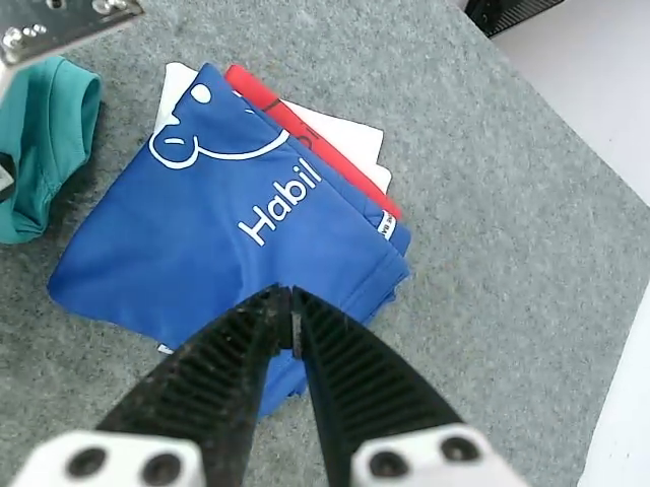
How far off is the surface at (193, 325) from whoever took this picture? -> 27.0 centimeters.
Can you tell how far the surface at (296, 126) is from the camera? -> 30.7 centimeters.
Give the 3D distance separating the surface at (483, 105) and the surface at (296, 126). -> 19.9 centimeters.
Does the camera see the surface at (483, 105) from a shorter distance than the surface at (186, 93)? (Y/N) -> N.
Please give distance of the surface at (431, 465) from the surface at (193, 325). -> 21.7 centimeters.
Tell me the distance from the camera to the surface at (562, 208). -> 45.0 centimeters.
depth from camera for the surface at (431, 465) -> 7.4 centimeters.
